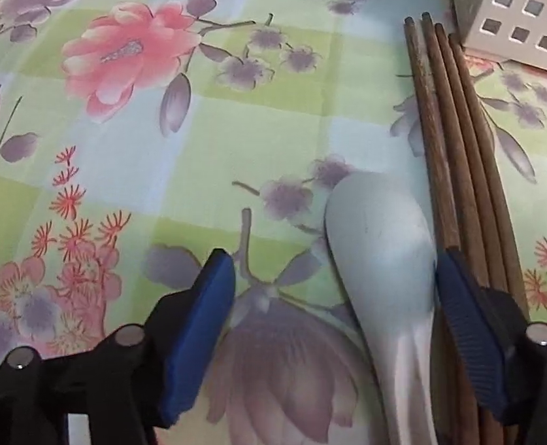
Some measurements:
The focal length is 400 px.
| the point at (183, 2) distance to camera | 7.9 in |
| depth of the point at (296, 201) | 5.8 in |
| 3D distance between the point at (116, 140) and the point at (138, 169) | 0.8 in |
| camera range to the point at (297, 152) | 6.1 in |
